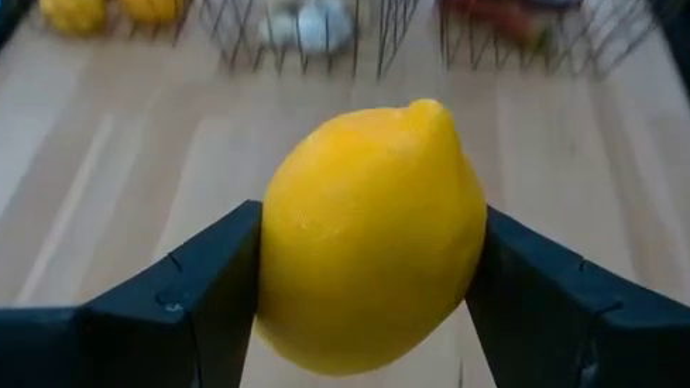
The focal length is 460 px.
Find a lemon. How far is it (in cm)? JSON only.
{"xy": [373, 206], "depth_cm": 8.1}
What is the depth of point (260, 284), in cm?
9.4
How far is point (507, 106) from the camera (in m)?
0.435
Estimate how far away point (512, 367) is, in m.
0.081
